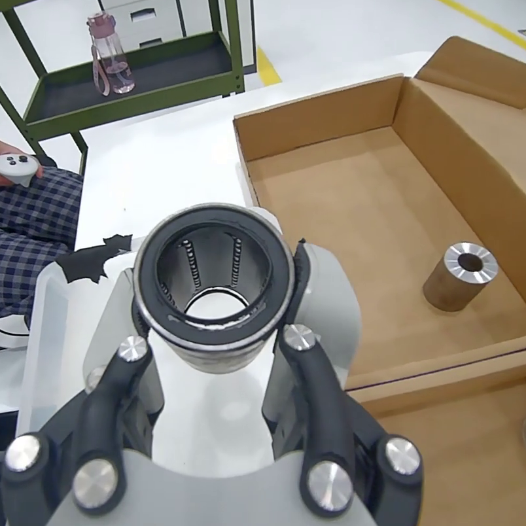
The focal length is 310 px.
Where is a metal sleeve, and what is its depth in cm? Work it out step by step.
Pixel: (210, 349)
Edges: (161, 337), (271, 223)
Size in the image = √((271 - 161)² + (337 - 223)²) = 158 px
True size ≈ 5.4 cm
Distance from the camera = focal length · true size / size in the image = 310 · 5.4 / 158 = 10.6 cm
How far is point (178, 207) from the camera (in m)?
0.407
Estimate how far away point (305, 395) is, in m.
0.076
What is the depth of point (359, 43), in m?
1.801
